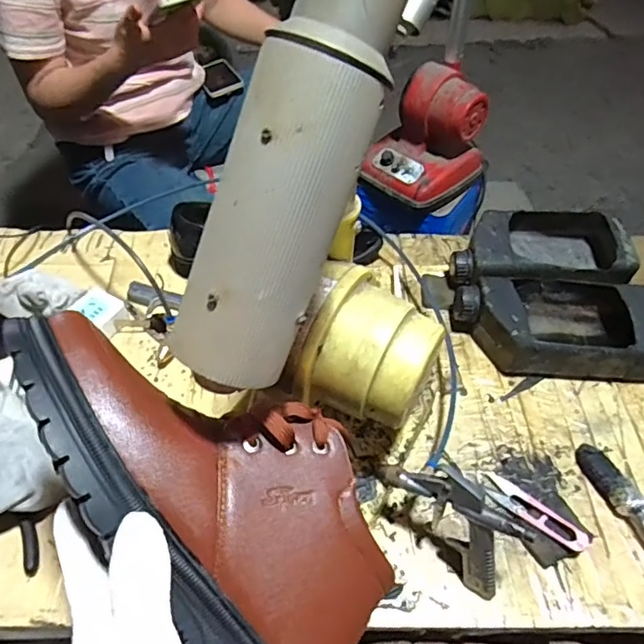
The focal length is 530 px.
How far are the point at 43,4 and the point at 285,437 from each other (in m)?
0.860

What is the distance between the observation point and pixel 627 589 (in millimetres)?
467

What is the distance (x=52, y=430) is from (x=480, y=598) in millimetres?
379

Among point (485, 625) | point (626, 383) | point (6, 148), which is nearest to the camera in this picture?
point (485, 625)

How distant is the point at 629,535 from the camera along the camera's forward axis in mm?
496

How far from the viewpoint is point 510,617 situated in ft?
1.474

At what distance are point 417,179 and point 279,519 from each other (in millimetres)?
843

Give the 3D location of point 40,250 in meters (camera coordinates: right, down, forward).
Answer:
(-0.389, -0.099, 0.733)

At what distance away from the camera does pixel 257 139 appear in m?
0.237

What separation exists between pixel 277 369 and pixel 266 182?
0.325ft

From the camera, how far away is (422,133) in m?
1.023

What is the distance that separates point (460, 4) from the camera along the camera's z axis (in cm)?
92.4

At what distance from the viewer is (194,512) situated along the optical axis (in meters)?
0.289

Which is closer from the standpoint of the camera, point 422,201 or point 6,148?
point 422,201

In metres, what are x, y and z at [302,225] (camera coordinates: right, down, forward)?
(-0.009, -0.046, 0.253)

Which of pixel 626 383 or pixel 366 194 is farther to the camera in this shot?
pixel 366 194

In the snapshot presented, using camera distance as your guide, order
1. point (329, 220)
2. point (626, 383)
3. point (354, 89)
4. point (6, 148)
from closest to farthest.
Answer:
1. point (354, 89)
2. point (329, 220)
3. point (626, 383)
4. point (6, 148)

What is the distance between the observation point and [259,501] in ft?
1.004

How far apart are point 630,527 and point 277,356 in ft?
1.378

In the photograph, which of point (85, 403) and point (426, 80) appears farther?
point (426, 80)

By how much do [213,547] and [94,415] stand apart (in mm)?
96

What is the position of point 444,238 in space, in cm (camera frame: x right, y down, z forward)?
(17.7, -12.1, 77.0)

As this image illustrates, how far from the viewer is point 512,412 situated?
58.3 cm
